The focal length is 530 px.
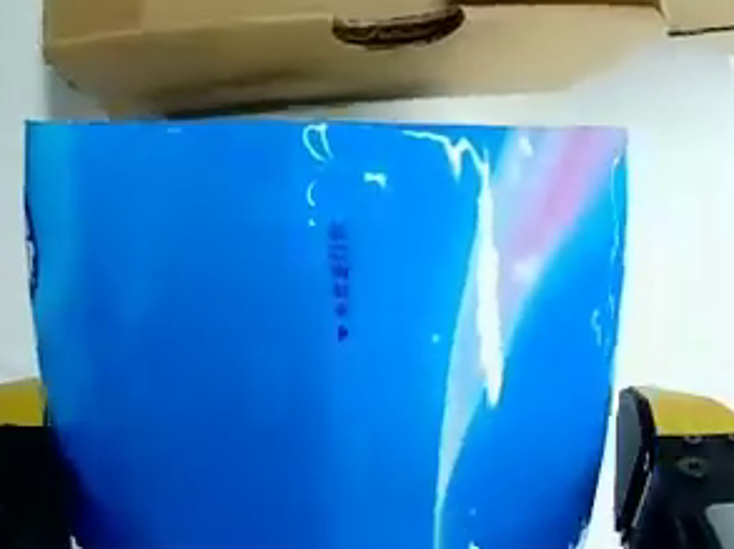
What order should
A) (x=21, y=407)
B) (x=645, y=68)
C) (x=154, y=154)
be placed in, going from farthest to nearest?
(x=645, y=68)
(x=21, y=407)
(x=154, y=154)

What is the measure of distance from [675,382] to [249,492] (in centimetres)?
27.3

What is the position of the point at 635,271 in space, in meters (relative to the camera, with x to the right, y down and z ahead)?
(0.136, 0.005, 0.246)

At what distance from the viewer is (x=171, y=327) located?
0.063m

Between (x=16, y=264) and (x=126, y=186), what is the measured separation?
0.643 ft

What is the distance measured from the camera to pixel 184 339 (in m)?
0.063

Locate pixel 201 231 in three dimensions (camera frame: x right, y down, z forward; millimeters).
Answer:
(-20, -5, 61)

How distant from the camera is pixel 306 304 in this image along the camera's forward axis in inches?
2.52

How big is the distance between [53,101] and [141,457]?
19.9 centimetres

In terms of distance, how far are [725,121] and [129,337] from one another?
0.312m

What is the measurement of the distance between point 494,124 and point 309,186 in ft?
0.612

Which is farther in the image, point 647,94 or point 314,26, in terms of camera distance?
point 647,94

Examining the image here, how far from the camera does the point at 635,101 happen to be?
0.770ft

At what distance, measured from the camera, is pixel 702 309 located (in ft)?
0.846

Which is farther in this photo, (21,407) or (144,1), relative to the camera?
(144,1)

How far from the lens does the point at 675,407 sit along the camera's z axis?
0.096 meters

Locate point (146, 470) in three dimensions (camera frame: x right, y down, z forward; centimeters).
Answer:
(-2.9, 2.8, 6.5)

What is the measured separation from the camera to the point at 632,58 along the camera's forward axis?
23.2cm

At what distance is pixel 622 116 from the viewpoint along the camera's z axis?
23.4cm

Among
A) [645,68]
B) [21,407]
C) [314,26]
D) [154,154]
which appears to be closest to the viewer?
[154,154]

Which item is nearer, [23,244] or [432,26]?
[432,26]

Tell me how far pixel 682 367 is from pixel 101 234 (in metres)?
0.298

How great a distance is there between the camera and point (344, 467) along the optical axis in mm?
68
